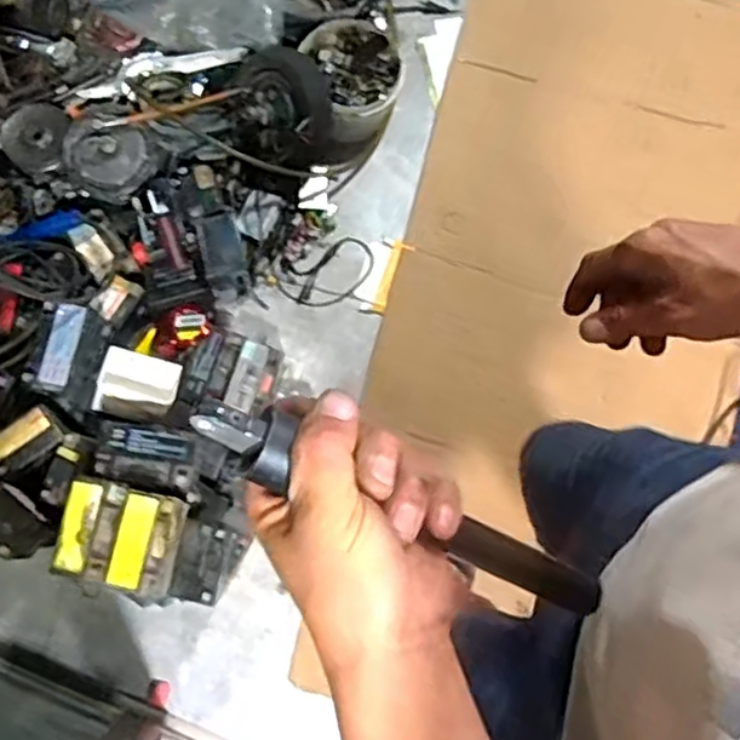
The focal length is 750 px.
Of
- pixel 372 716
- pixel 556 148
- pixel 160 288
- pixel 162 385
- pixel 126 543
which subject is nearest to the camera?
pixel 372 716

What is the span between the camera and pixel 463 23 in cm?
159.9

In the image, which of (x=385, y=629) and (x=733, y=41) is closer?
(x=385, y=629)

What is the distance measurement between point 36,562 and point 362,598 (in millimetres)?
1119

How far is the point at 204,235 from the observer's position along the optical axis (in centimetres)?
134.6

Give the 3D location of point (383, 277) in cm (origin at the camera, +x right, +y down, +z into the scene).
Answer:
(2.1, -18.3, 146.3)

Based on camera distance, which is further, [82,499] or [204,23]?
[204,23]

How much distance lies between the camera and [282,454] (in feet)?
1.164

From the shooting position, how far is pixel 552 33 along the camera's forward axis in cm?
164.9

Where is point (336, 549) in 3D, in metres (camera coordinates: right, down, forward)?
(-0.016, 0.076, 0.333)

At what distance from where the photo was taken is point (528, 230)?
5.096 feet

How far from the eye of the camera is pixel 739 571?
34.7 centimetres

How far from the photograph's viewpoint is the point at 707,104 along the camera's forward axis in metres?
1.634

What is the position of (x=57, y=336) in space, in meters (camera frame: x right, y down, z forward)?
(-0.499, -0.055, 1.151)

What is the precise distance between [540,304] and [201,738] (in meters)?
0.970

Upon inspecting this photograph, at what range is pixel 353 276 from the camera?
4.805 ft

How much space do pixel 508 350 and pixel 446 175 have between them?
374mm

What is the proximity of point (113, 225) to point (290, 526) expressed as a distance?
3.780 ft

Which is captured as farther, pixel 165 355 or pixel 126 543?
pixel 165 355

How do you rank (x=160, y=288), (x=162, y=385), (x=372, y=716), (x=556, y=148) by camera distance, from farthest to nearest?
(x=556, y=148) > (x=160, y=288) > (x=162, y=385) > (x=372, y=716)

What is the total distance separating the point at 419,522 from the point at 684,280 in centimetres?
23.9

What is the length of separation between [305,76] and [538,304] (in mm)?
625

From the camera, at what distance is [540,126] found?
1601 millimetres
